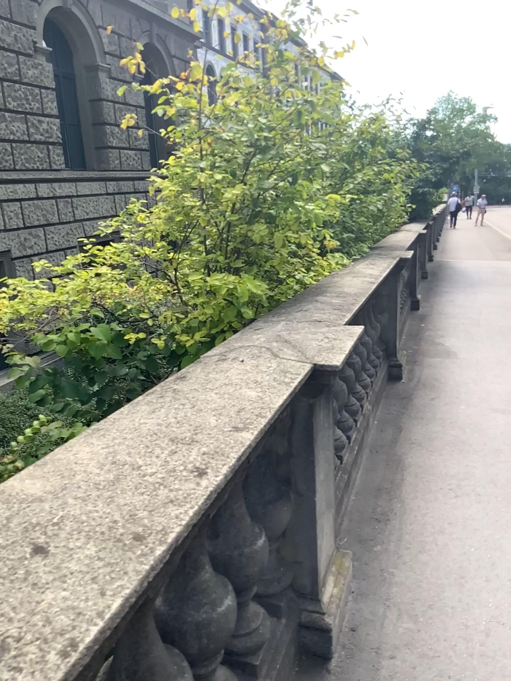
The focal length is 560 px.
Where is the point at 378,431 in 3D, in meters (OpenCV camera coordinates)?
(0.82, 0.65, 3.72)

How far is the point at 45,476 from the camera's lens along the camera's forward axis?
90cm

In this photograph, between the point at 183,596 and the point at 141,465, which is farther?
the point at 183,596

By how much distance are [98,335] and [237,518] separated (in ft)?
5.12

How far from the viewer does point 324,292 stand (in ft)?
8.71

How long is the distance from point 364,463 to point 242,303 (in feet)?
4.47

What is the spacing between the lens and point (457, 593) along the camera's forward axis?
216cm

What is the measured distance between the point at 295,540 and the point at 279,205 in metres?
1.48

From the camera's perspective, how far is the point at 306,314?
220 centimetres

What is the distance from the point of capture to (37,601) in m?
0.63

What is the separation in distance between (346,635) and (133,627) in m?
1.21

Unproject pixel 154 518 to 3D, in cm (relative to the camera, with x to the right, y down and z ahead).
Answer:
(-14, 26, 79)

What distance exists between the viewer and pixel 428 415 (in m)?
3.96

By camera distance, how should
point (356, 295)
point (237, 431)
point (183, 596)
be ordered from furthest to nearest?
point (356, 295) > point (183, 596) > point (237, 431)

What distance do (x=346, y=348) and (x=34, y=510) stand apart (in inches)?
46.1

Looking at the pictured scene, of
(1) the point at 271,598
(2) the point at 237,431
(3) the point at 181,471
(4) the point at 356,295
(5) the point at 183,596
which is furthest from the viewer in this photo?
(4) the point at 356,295

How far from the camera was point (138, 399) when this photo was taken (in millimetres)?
1271

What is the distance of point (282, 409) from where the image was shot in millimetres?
1746

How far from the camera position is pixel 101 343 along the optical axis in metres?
2.78

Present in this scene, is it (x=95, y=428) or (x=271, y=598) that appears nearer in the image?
(x=95, y=428)

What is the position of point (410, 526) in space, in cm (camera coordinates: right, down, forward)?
(72, 90, 261)

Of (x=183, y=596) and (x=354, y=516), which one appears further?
(x=354, y=516)

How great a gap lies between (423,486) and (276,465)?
5.07 ft
